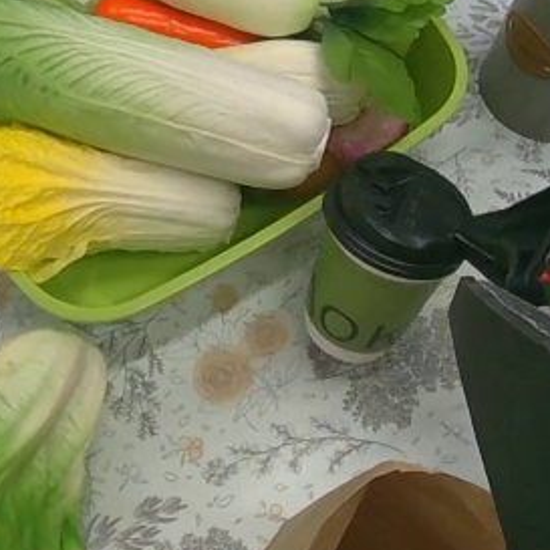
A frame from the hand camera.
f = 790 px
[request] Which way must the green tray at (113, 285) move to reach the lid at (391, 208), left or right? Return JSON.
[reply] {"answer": "right"}
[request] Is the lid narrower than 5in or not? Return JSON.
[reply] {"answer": true}
